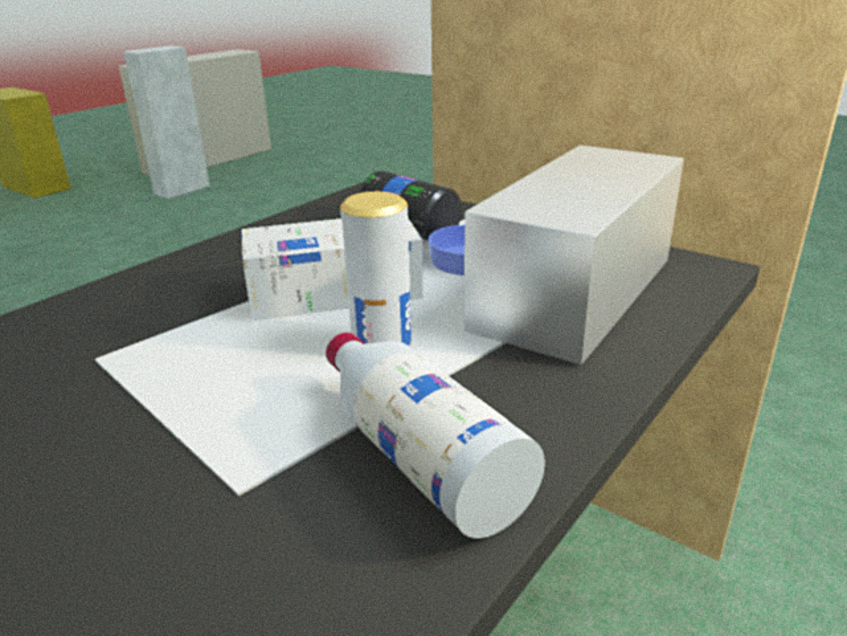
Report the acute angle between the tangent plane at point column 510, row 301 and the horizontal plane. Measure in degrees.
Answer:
Roughly 90°.
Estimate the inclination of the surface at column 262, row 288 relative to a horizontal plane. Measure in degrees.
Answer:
Roughly 90°.
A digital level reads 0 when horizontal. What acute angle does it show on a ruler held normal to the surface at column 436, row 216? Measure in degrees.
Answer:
Roughly 1°.
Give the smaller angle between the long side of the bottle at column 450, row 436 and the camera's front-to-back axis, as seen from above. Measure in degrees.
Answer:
Roughly 34°.
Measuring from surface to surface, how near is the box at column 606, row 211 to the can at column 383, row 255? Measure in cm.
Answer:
Roughly 5cm.
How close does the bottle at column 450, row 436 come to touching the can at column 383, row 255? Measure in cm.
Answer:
Roughly 3cm.
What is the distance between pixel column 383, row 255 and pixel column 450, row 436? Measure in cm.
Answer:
Roughly 19cm.
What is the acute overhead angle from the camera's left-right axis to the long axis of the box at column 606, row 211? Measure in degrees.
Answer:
Roughly 57°.
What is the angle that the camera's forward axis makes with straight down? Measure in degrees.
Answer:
Roughly 62°.
